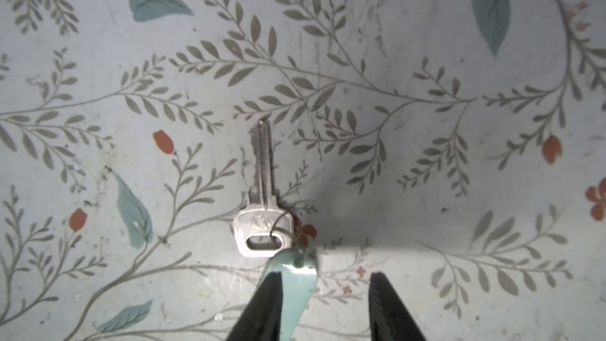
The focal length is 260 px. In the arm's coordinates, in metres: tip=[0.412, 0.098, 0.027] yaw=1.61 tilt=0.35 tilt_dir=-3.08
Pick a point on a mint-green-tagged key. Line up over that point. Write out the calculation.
Mint-green-tagged key: at (290, 261)
Where the gripper would land: (324, 259)
Gap right in the image ~ -0.015 m
Gap up in the image ~ 0.000 m
Image right, in the arm's axes = (cos(yaw), sin(yaw)) = (cos(1.61), sin(1.61)) = (-0.039, 0.999)
Image up, in the arm's axes = (-sin(yaw), cos(yaw)) = (-0.999, -0.039)
Move = gap right * image right + gap up * image up = -0.015 * (-0.039, 0.999) + 0.000 * (-0.999, -0.039) = (0.001, -0.015) m
Goal = tip + move = (0.412, 0.098) + (0.001, -0.015) = (0.413, 0.083) m
Distance to move = sqrt(0.001**2 + (-0.015)**2) = 0.015 m
Lined up already (within 0.02 m)? 0.015 < 0.02, so yes
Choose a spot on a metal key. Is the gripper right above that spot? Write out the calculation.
Metal key: at (259, 244)
Where the gripper would land: (324, 259)
Gap right in the image ~ -0.028 m
Gap up in the image ~ 0.006 m
Image right, in the arm's axes = (cos(yaw), sin(yaw)) = (cos(1.61), sin(1.61)) = (-0.039, 0.999)
Image up, in the arm's axes = (-sin(yaw), cos(yaw)) = (-0.999, -0.039)
Move = gap right * image right + gap up * image up = -0.028 * (-0.039, 0.999) + 0.006 * (-0.999, -0.039) = (-0.005, -0.028) m
Goal = tip + move = (0.412, 0.098) + (-0.005, -0.028) = (0.407, 0.070) m
Distance to move = sqrt((-0.005)**2 + (-0.028)**2) = 0.028 m
Lined up (within 0.02 m)? 0.028 >= 0.02, so no
